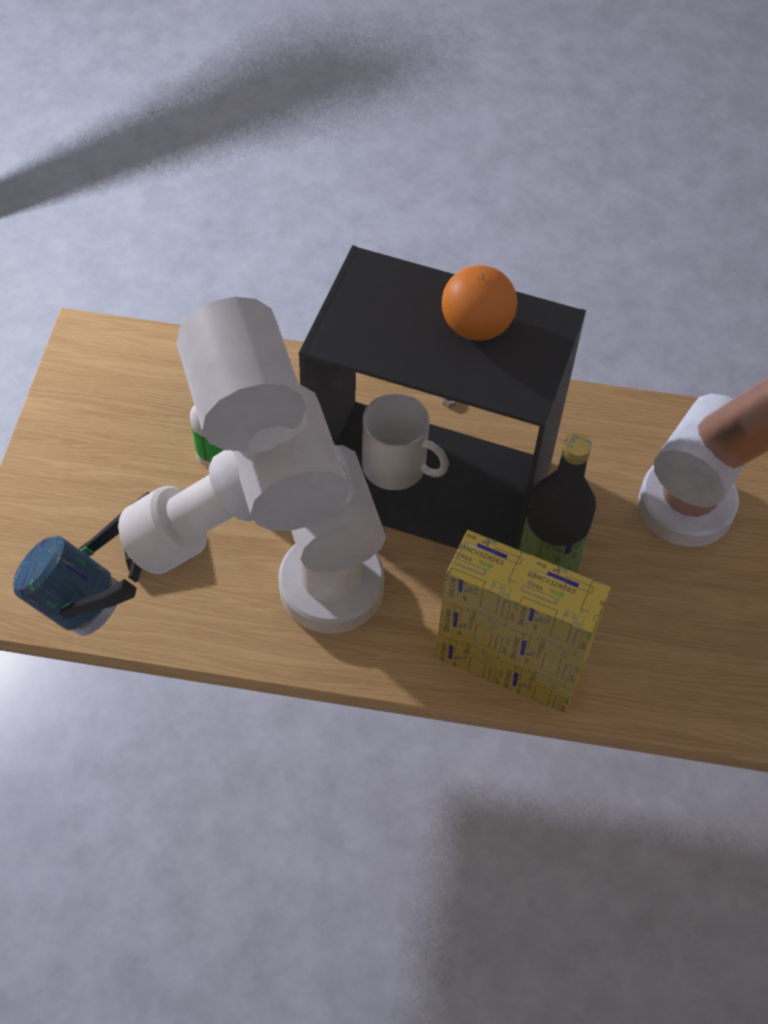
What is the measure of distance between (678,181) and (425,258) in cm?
63.7

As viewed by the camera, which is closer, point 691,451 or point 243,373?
point 243,373

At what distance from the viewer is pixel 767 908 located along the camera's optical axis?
7.081ft

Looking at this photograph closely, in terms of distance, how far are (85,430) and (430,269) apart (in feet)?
1.796

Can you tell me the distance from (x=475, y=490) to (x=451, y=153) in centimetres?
154.9

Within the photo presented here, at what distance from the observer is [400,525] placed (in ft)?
5.653

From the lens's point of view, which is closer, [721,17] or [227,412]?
[227,412]

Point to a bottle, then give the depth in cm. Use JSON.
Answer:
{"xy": [561, 509], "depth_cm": 149.9}

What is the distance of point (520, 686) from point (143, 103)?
2084 millimetres

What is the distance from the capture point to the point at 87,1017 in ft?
6.704

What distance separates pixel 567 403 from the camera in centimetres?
184.3

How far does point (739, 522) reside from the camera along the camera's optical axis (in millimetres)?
1745

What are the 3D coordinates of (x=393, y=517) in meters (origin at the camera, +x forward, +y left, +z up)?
(1.729, -0.012, -0.007)

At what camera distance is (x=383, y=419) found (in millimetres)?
1753

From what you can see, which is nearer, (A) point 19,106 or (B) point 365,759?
(B) point 365,759

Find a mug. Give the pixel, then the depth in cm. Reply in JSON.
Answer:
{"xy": [397, 428], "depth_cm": 177.4}

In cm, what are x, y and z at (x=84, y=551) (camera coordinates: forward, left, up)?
(150.7, 34.0, -4.5)

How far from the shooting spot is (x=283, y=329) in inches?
109.64

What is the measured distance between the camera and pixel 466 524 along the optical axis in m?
1.726
